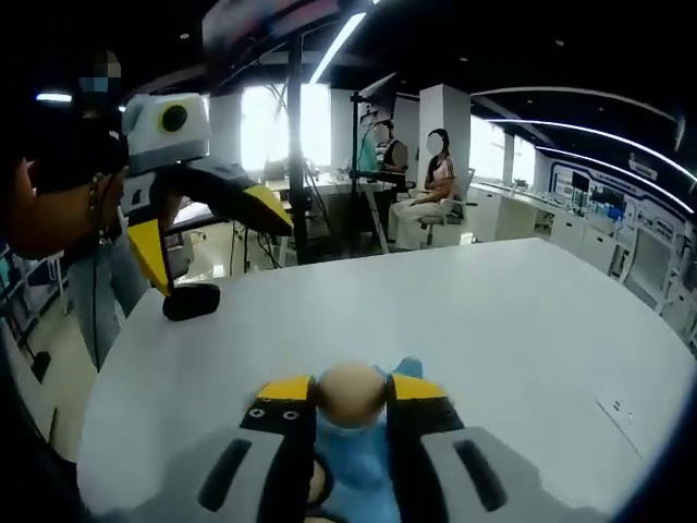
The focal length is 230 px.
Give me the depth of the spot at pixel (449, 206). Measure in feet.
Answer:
Approximately 5.7 ft
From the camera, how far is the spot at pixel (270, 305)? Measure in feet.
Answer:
Approximately 1.0 ft
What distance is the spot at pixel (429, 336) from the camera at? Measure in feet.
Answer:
Approximately 0.8 ft
